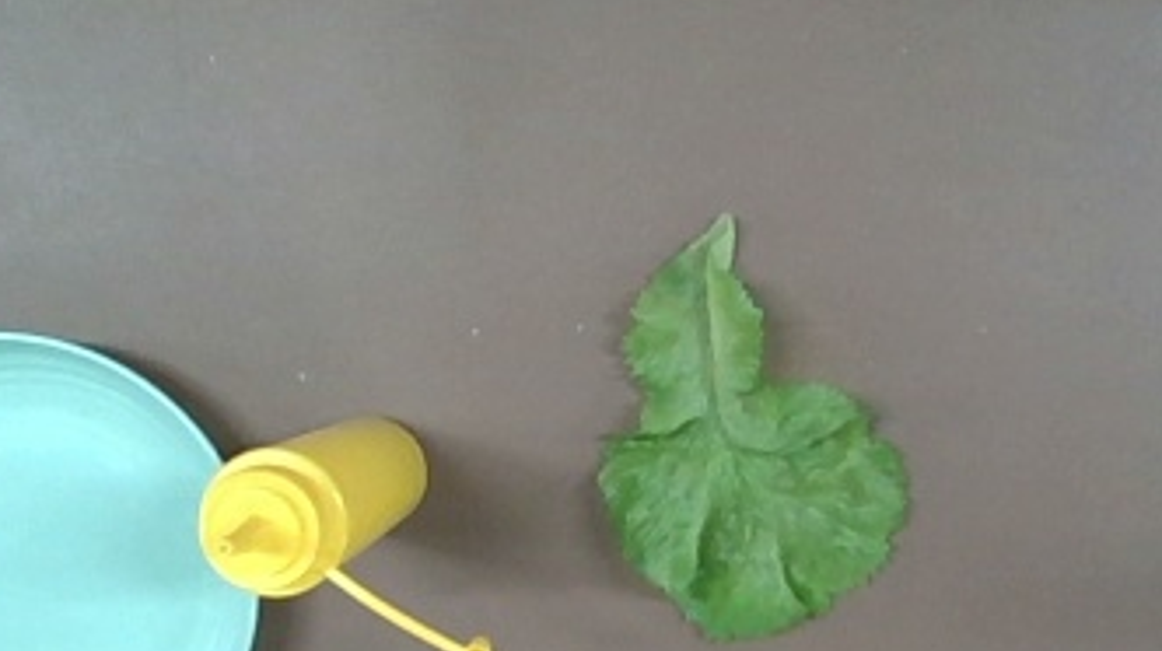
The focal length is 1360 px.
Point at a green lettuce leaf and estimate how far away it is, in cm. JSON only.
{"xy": [754, 491], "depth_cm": 55.7}
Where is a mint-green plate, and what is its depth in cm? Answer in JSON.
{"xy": [5, 614], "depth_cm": 56.7}
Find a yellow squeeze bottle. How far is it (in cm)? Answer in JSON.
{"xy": [295, 509], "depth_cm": 41.4}
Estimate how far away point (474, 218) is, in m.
0.550
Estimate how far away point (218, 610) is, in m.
0.559
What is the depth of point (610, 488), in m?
0.554
